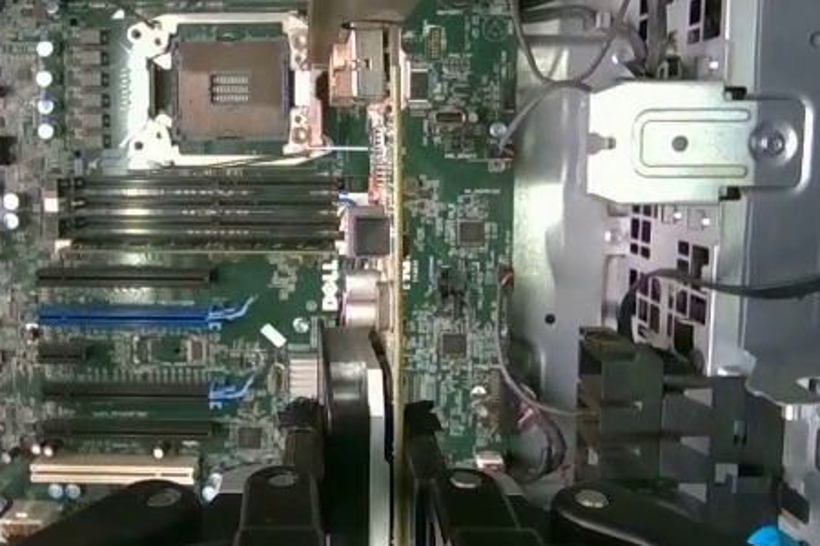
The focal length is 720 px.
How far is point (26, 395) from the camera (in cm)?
38.0
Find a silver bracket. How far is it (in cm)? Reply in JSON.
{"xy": [671, 142], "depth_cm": 28.0}
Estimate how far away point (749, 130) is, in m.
0.28
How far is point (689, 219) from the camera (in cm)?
30.7
